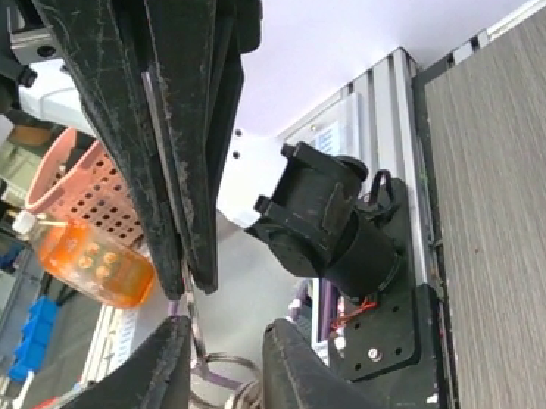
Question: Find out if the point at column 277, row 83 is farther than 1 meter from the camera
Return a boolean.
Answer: false

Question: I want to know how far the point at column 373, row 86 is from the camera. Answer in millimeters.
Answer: around 764 millimeters

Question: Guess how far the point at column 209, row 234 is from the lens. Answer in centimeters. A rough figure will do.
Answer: around 16 centimeters

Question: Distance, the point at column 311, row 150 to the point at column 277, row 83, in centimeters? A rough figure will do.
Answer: around 34 centimeters

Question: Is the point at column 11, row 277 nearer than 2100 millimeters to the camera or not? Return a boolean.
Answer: false

